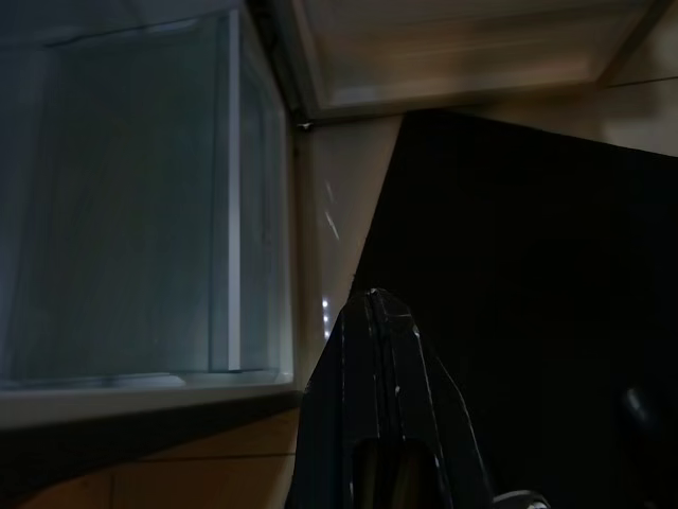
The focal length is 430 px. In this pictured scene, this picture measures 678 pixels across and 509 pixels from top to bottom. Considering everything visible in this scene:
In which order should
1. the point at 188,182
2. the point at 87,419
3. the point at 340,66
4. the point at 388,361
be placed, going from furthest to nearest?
the point at 340,66, the point at 188,182, the point at 87,419, the point at 388,361

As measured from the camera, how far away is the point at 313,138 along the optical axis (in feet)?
2.702

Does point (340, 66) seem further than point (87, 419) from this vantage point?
Yes

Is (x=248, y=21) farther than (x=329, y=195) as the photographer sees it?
No

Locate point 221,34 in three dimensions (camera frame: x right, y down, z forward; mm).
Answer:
(-152, -281, 541)

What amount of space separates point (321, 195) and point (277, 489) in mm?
495

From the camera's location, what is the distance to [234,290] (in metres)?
0.436

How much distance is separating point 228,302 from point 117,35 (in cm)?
40.9

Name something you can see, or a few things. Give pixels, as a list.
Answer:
- clear crisper drawer [137, 213]

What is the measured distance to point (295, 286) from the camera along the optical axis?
693 mm

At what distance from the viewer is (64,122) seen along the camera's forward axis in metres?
0.552

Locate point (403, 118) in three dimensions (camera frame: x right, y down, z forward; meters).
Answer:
(0.122, -0.261, 0.818)

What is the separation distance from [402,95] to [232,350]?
0.542m

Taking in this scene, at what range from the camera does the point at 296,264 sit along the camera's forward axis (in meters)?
0.722

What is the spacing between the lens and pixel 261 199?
25.05 inches

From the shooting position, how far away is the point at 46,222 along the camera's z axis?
52.3 cm

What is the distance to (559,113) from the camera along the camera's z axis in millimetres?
804

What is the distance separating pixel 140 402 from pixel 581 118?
0.869 m
